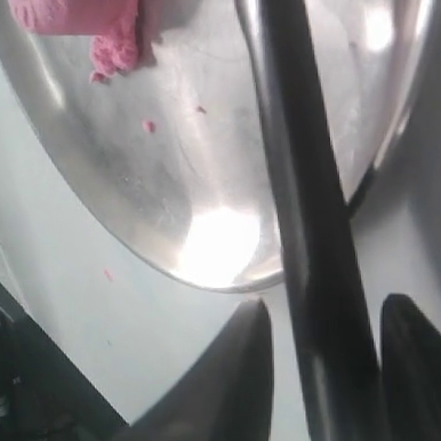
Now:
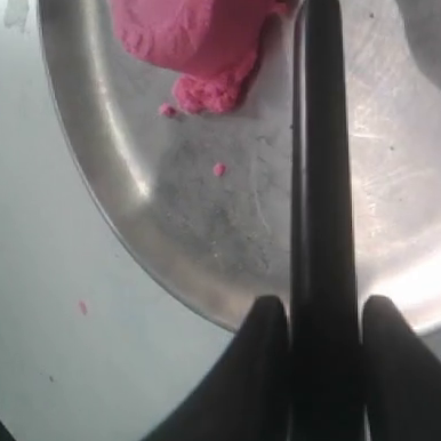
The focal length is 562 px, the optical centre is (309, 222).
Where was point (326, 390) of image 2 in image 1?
on the gripper
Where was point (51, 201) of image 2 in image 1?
[59, 184]
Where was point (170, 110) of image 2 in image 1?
[99, 75]
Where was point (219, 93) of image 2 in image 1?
[117, 48]
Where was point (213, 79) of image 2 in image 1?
[106, 35]
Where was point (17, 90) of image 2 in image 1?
[8, 87]
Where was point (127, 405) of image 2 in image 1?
[158, 359]
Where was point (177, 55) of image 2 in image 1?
[55, 19]
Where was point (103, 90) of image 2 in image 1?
[50, 70]
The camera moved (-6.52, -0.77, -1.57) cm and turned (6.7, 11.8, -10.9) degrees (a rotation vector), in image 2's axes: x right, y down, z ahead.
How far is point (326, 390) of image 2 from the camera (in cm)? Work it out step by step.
Match in image 1: it moves with the camera, so can't triangulate
Depth ≈ 8.3 cm
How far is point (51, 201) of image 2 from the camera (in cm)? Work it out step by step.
Match in image 1: (59, 184)
Lens distortion: small
Without the rotation = (59, 184) rotated by (-6.7, -11.8, 10.9) degrees = (-86, 185)
Parallax in x = -86 − 51 = -137 px
Pixels from centre = -86 − 309 = -395 px
Depth = (focal length × move right − pixels from centre × move ahead) ÷ parallax = (562 × (-6.52) − (-395) × (-1.57)) ÷ (-137) = (-3664.24 − 620.15) ÷ (-137) = -4284.39 ÷ (-137) = 31.3 cm
